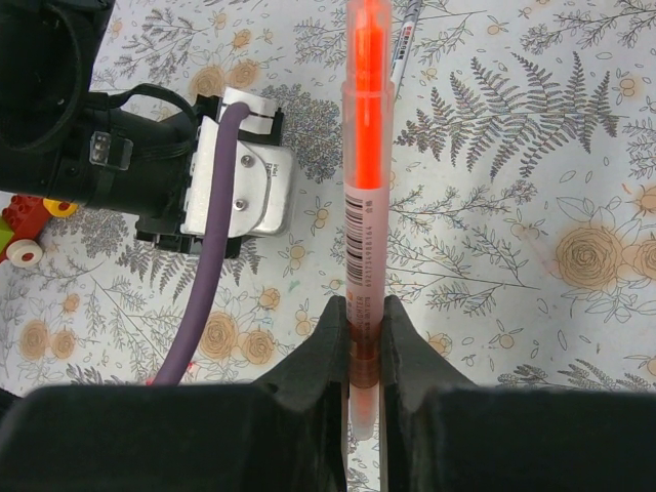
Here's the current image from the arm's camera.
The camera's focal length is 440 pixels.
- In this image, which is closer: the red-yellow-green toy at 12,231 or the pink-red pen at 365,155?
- the pink-red pen
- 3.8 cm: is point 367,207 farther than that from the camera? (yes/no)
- yes
